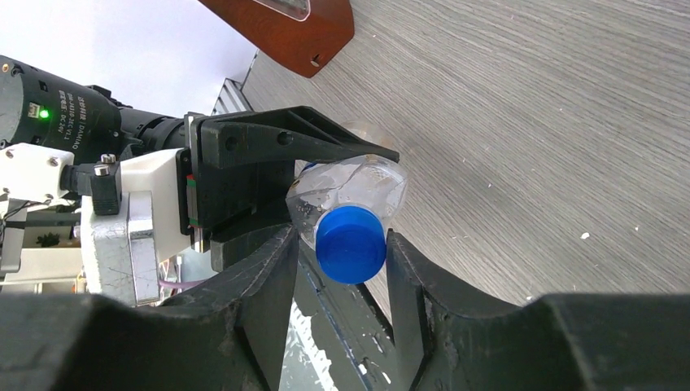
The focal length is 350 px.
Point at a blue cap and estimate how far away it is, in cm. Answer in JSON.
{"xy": [351, 239], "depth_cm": 14.2}
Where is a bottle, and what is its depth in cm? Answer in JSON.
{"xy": [346, 195], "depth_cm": 21.0}
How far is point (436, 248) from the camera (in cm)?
33.4
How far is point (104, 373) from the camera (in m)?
0.037
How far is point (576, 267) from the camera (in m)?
0.249
